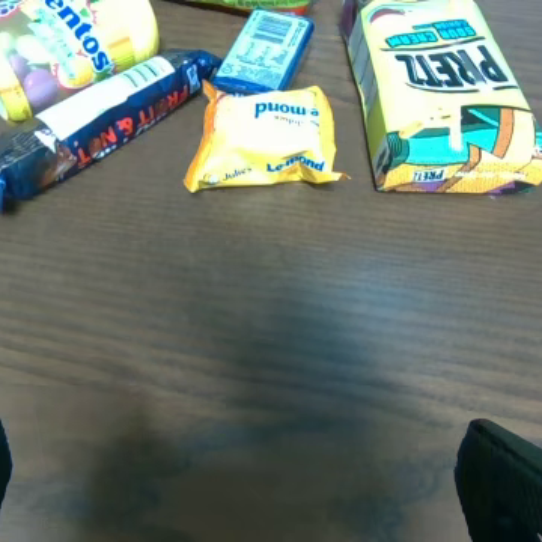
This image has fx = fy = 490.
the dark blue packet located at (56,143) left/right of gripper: left
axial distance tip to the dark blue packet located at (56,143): 162 millimeters
